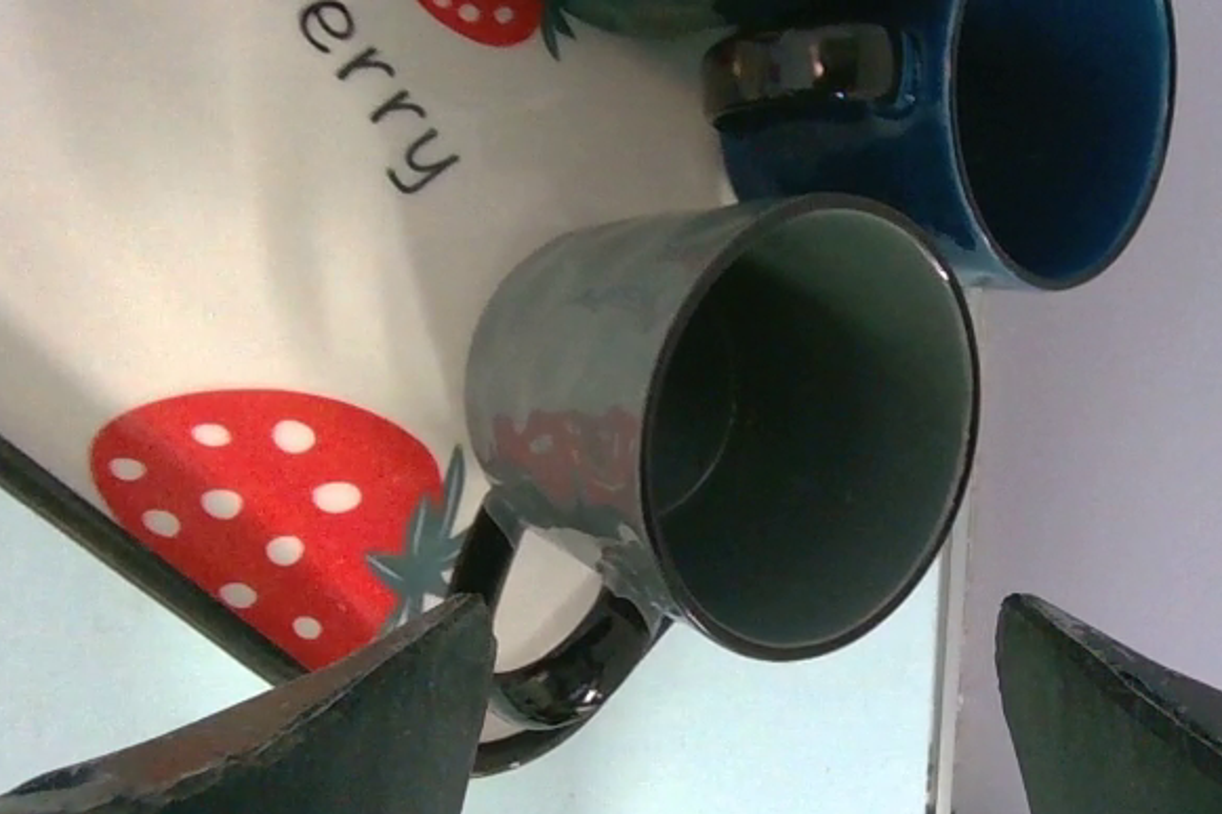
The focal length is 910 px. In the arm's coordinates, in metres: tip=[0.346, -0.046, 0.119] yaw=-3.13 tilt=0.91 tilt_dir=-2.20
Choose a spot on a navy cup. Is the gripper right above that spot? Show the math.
Navy cup: pixel (833, 93)
Where the gripper would land: (667, 582)
Offset right in the image ≈ 0.043 m
Offset up in the image ≈ 0.092 m
Image right, in the arm's axes = (cos(yaw), sin(yaw)) = (cos(-3.13), sin(-3.13)) = (-1.000, -0.012)
Image up, in the arm's axes = (-sin(yaw), cos(yaw)) = (0.012, -1.000)
Move = offset right × image right + offset up × image up = 0.043 × (-1.000, -0.012) + 0.092 × (0.012, -1.000) = (-0.042, -0.093) m
Goal = tip + move = (0.346, -0.046) + (-0.042, -0.093) = (0.304, -0.139) m
Length of the move = √((-0.042)² + (-0.093)²) = 0.102 m
Lined up (within 0.02 m)? 0.102 ≥ 0.02, so no
